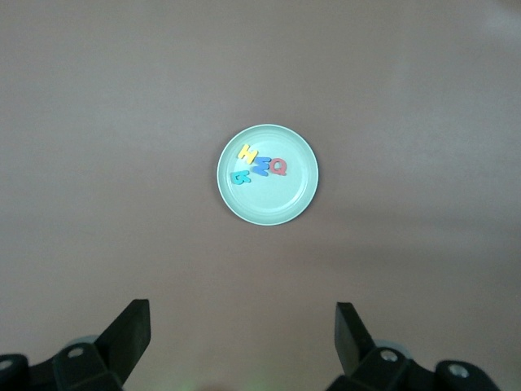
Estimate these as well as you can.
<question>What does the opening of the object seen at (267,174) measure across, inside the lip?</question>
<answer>around 18.8 cm</answer>
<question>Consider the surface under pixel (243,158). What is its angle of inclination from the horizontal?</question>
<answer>around 6 degrees</answer>
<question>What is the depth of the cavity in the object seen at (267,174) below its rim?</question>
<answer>around 1.8 cm</answer>
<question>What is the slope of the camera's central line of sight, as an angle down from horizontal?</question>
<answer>around 83 degrees</answer>
